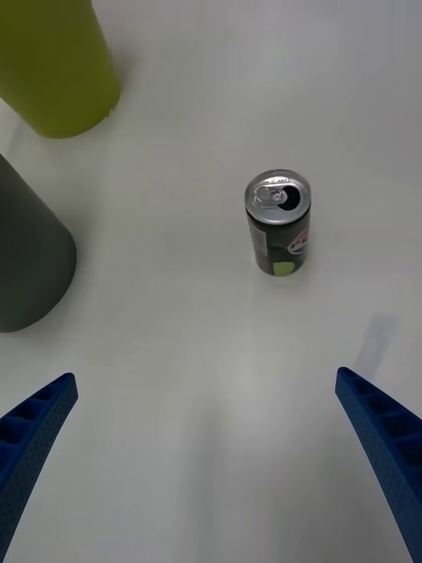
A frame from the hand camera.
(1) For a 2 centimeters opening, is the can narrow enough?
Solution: nope
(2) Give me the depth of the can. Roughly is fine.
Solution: 27 centimeters
